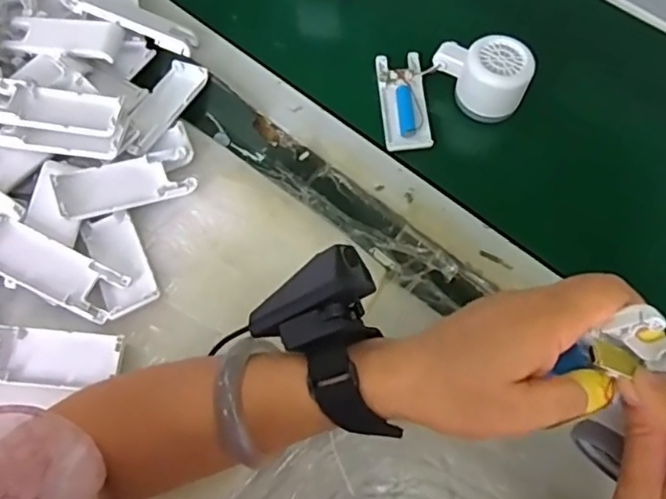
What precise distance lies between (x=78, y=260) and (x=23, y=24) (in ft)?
0.788

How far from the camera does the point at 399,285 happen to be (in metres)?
0.459

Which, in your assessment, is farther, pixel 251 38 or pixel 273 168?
pixel 251 38

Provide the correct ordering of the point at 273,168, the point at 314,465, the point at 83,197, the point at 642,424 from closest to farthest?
the point at 642,424, the point at 314,465, the point at 83,197, the point at 273,168

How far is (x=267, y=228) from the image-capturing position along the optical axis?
0.474m

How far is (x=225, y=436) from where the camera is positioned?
31.4cm

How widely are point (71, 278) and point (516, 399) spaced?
31.5cm

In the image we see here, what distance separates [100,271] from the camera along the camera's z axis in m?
0.438

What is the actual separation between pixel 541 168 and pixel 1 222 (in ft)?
2.165

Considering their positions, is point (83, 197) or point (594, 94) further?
point (594, 94)

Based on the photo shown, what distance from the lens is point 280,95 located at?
0.536 m

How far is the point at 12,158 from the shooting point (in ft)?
1.486

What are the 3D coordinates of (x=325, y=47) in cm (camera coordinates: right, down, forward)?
(-0.9, -20.5, 60.0)

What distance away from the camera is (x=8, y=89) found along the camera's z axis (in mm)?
466

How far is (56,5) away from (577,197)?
2.168ft

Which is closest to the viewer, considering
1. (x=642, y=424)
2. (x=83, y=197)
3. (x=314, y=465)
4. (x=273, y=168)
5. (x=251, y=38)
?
(x=642, y=424)

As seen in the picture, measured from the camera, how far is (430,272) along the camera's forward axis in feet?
1.546

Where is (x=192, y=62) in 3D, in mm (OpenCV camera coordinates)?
(-127, -168, 530)

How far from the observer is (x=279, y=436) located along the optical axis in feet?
1.031

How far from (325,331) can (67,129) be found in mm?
288

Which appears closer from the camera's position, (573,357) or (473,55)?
(573,357)

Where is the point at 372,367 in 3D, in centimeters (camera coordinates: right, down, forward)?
(2.0, 6.0, 30.8)

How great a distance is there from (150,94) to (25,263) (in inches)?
7.23
